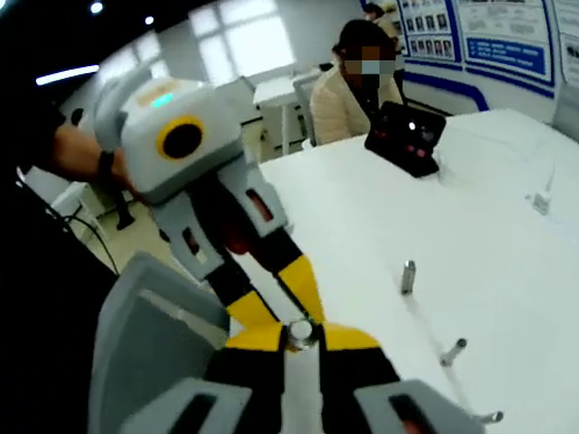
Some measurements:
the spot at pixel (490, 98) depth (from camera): 164 centimeters
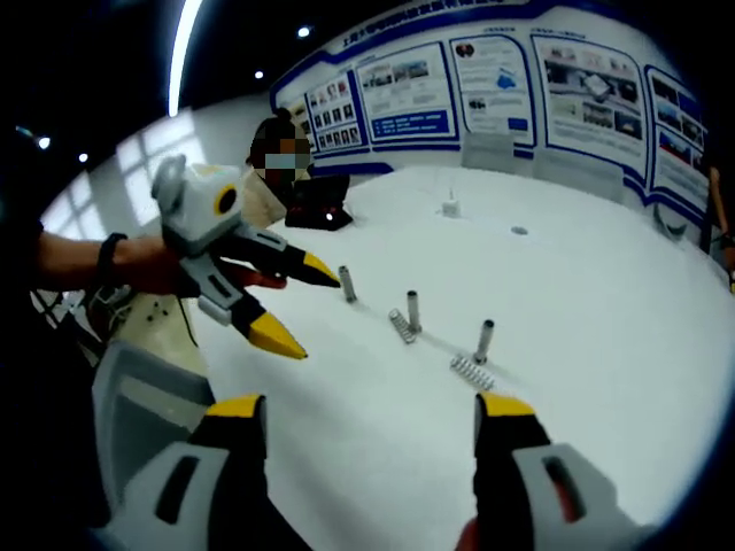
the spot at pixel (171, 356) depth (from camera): 139 centimeters
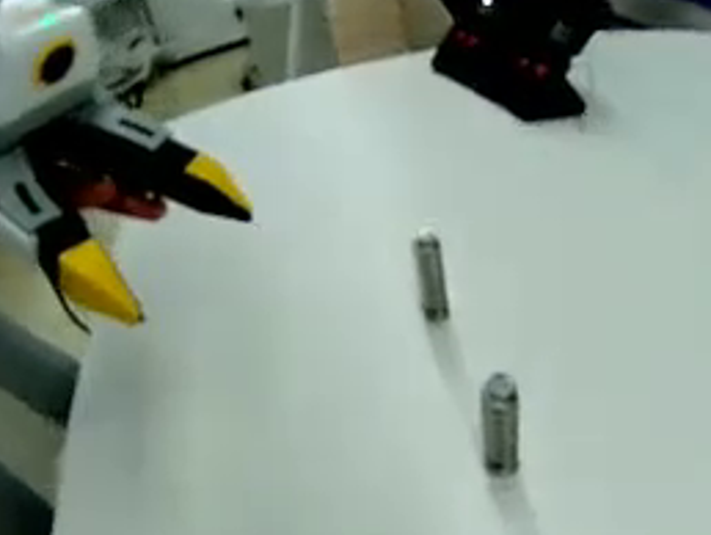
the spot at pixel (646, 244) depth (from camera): 36 centimeters
